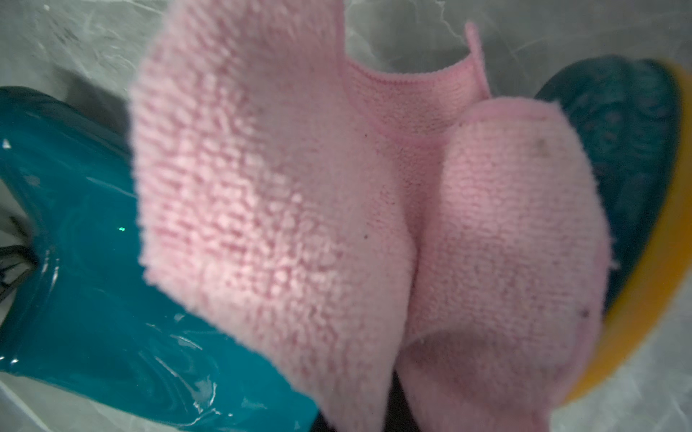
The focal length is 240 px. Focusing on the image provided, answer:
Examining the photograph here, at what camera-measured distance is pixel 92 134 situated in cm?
13.2

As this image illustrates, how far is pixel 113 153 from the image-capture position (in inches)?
5.23

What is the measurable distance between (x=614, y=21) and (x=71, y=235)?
1.038 ft

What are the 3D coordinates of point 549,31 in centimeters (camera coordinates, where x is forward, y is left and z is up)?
(12.9, -10.4, 8.9)

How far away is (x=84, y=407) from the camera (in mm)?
185

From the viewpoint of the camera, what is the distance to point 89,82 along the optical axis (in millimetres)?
138

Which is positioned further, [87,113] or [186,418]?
[186,418]

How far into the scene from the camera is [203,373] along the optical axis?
0.15m

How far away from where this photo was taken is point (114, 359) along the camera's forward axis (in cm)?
15.2

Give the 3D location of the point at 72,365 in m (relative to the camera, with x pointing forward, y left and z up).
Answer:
(0.146, 0.170, -0.086)

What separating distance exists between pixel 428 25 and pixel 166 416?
27.9 centimetres

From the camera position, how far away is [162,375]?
159mm

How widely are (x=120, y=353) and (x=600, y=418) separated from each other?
1.102 ft

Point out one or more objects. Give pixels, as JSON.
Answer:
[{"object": "pink cloth", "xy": [299, 205]}]

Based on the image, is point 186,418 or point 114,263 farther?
point 186,418

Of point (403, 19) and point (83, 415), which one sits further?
point (83, 415)

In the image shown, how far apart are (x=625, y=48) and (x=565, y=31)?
0.113ft

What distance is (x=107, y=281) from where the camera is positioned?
14.3 centimetres
